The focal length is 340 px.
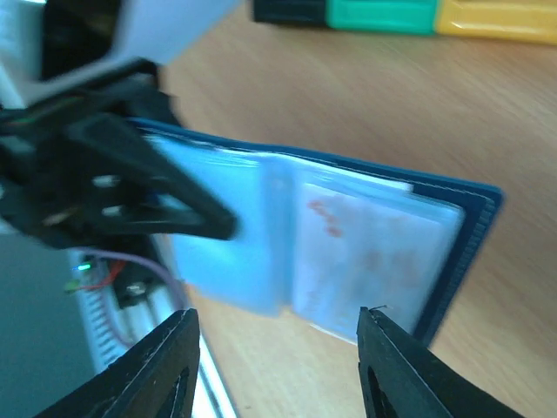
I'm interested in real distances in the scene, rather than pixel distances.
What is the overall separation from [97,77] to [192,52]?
41.0 centimetres

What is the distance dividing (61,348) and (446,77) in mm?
543

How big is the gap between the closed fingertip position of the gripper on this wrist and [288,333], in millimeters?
242

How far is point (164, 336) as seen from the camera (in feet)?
0.246

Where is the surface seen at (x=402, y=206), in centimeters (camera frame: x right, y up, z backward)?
(4.5, 0.0, -12.1)

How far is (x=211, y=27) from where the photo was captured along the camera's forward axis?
54.2 cm

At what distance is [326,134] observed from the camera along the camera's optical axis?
0.386 meters

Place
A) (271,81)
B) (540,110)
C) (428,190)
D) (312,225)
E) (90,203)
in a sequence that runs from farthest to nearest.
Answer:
(271,81) > (540,110) > (90,203) > (312,225) > (428,190)

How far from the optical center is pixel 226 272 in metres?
0.179

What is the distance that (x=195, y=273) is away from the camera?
7.65 inches

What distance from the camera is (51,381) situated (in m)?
0.401

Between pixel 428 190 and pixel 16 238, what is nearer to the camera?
pixel 428 190

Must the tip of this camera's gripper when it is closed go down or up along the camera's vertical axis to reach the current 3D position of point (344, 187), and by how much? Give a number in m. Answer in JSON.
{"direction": "up", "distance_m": 0.041}

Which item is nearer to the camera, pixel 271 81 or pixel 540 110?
pixel 540 110

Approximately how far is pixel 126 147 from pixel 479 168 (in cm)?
29.9

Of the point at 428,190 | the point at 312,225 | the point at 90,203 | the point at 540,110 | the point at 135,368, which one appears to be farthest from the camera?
the point at 540,110

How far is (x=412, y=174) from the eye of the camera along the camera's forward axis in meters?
0.118

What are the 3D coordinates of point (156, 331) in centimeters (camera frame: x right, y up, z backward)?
(-2.7, -2.8, -7.7)

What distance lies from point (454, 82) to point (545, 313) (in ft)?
0.756

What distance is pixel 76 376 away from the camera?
0.391m

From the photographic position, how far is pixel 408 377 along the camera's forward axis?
0.208ft

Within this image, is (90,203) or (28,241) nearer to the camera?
(90,203)

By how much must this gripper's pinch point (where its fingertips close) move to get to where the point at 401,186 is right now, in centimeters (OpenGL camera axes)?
(4.3, 4.1, -2.4)

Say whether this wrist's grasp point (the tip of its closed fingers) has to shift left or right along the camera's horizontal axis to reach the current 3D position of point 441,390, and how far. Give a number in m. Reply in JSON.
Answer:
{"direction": "right", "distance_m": 0.026}

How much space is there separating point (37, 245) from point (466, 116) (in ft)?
1.921

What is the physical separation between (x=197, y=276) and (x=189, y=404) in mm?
108

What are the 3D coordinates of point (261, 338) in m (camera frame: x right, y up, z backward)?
(-0.014, -0.127, -0.329)
